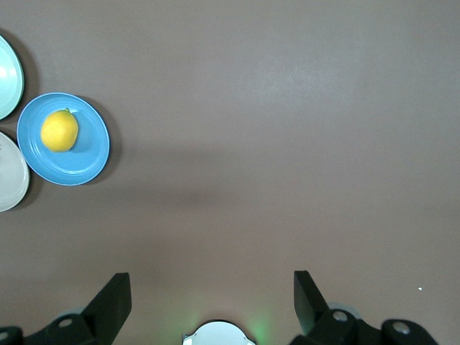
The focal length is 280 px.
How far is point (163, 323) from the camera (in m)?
0.702
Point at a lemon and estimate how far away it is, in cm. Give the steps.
Location: (60, 127)
Opposite edges: (53, 113), (65, 150)
Size in the image = √((65 − 53)² + (150 − 113)²) = 39 px
True size ≈ 7.6 cm
Distance from the camera = focal length × true size / size in the image = 280 × 7.6 / 39 = 54.6 cm
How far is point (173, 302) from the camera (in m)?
0.688
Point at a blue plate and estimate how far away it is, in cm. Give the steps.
Location: (74, 167)
Opposite edges: (41, 95), (85, 182)
Size in the image = √((85 − 41)² + (182 − 95)²) = 97 px
True size ≈ 19.7 cm
Distance from the camera = focal length × true size / size in the image = 280 × 19.7 / 97 = 56.9 cm
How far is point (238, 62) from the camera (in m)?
0.561
